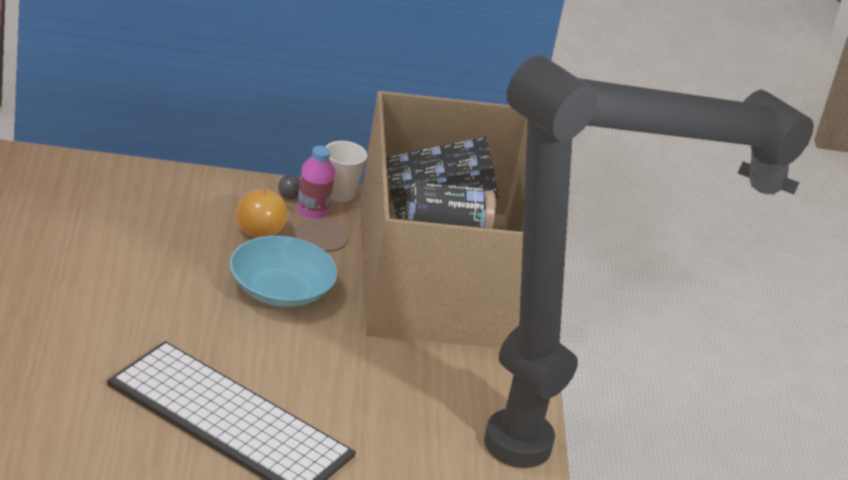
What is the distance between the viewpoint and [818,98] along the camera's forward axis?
524.8 cm

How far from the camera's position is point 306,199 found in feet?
10.50

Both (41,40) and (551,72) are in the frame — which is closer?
(551,72)

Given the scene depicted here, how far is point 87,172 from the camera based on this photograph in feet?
10.59

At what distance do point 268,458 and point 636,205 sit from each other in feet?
7.02

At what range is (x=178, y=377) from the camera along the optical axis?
279.8cm

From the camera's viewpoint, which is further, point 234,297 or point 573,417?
point 573,417

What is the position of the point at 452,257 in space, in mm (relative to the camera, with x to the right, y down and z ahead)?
(43, 27, 2898)

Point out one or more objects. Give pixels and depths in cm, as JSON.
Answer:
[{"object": "keyboard", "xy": [229, 417], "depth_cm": 274.3}, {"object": "cup", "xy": [346, 168], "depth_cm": 322.3}]

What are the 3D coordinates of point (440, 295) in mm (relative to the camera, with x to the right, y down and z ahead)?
(25, 86, 2939)

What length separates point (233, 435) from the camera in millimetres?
2713

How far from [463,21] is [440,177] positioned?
54.4cm

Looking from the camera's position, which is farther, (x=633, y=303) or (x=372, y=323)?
(x=633, y=303)

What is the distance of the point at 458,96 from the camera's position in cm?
360.2

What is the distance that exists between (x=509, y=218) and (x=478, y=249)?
15.08 inches

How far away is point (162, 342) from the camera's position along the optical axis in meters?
2.87

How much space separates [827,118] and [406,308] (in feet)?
7.62

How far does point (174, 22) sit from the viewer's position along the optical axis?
351.1cm
